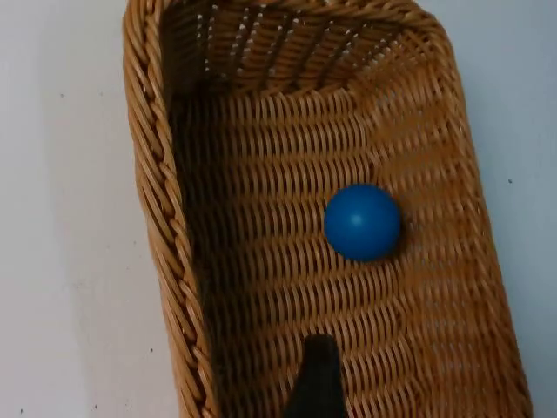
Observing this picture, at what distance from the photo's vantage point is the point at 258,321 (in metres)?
0.295

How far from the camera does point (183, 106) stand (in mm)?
296

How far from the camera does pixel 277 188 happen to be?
0.316 metres

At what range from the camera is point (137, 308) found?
10.83 inches

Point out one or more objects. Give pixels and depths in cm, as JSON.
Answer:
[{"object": "ball", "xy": [363, 222], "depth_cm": 29.7}, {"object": "basket", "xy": [175, 226], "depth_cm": 22.4}]

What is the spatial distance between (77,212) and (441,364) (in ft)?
0.741

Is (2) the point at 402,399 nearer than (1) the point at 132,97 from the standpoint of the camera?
No

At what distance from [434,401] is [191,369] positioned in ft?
0.583

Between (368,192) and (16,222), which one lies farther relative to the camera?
(368,192)

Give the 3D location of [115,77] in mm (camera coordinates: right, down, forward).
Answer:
(-90, -77, 292)

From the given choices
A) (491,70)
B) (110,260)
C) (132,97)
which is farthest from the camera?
(491,70)

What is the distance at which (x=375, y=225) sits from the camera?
0.297 meters

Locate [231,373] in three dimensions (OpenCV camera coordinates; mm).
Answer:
(-26, 82, 283)

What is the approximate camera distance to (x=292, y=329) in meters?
0.303

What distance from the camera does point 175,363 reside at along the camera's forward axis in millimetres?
219

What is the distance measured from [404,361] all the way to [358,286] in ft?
0.182

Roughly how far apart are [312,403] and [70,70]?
0.822ft

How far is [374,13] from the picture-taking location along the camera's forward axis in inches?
11.71
